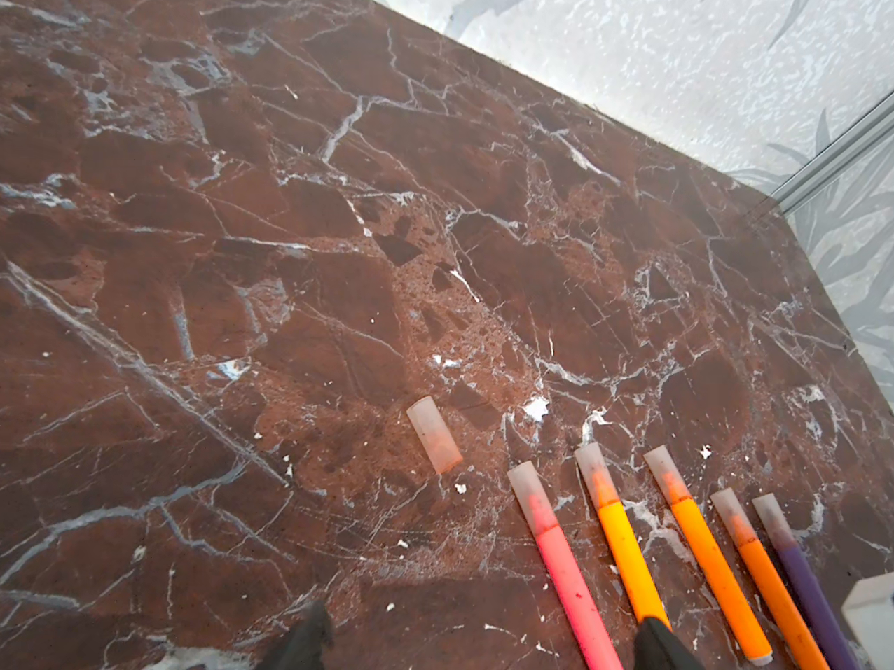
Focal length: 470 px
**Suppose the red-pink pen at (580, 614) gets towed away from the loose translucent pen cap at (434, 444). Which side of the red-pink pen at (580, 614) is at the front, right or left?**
right

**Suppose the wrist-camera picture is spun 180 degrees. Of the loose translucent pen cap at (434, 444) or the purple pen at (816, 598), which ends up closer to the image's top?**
the purple pen

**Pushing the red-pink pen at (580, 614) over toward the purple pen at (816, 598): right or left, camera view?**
right

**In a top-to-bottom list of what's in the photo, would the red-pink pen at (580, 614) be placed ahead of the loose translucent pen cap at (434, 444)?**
no

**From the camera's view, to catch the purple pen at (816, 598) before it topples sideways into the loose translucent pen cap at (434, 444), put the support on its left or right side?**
left

